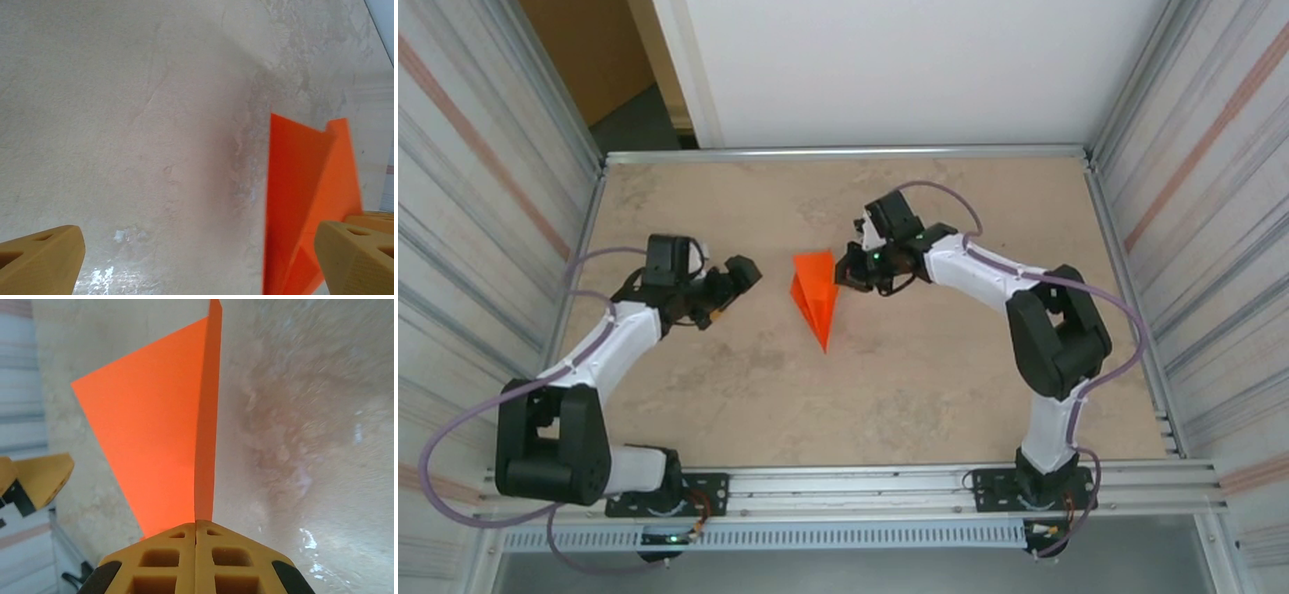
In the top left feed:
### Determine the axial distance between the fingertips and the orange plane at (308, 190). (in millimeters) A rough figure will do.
70 millimetres

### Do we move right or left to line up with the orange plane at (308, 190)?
right

